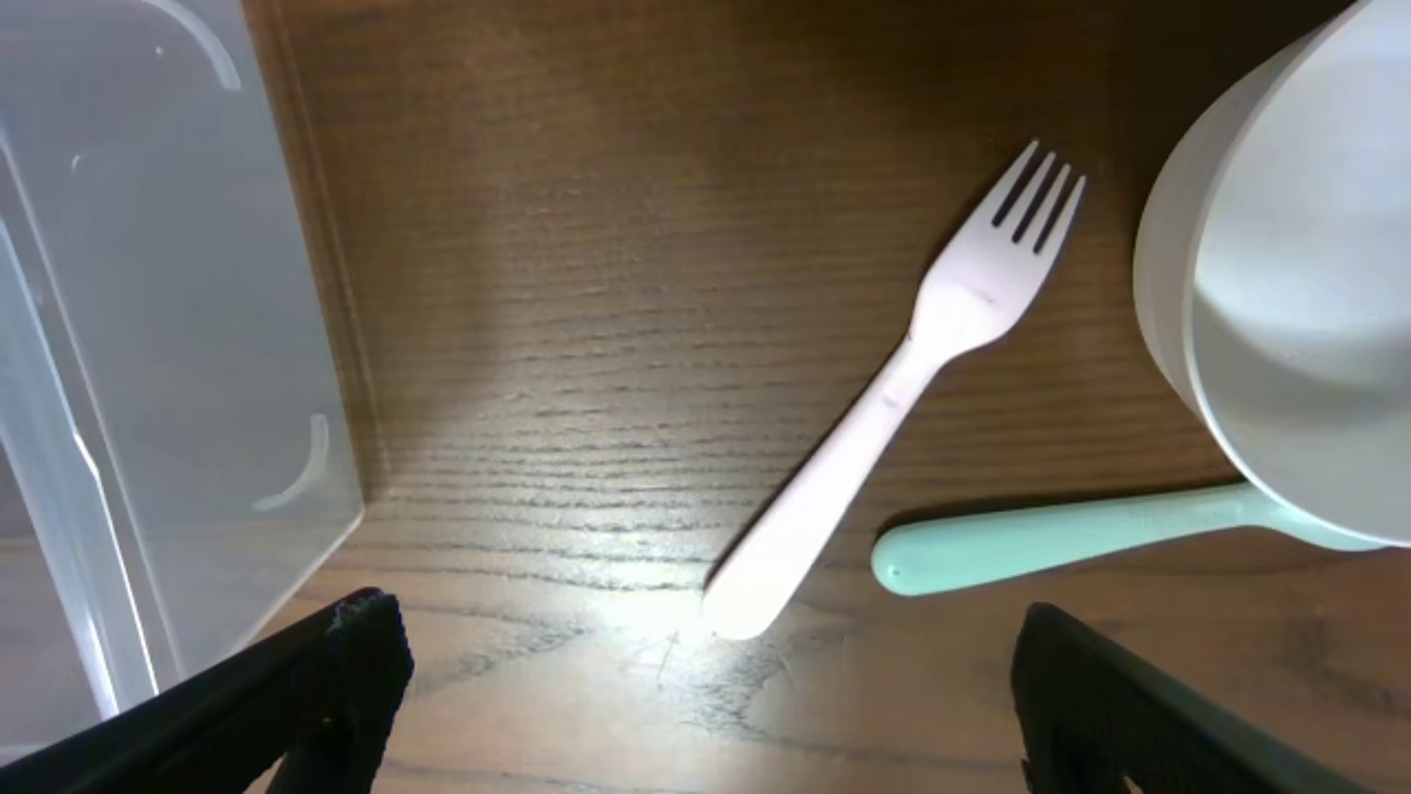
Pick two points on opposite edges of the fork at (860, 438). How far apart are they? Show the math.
Physical size ≈ 15.9 cm
Opposite edges: (712, 627), (1069, 172)
Apparent size = √((1069 − 712)² + (627 − 172)²) = 578 px
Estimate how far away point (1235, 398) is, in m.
0.185
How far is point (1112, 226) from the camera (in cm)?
18.1
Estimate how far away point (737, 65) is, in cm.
17.8
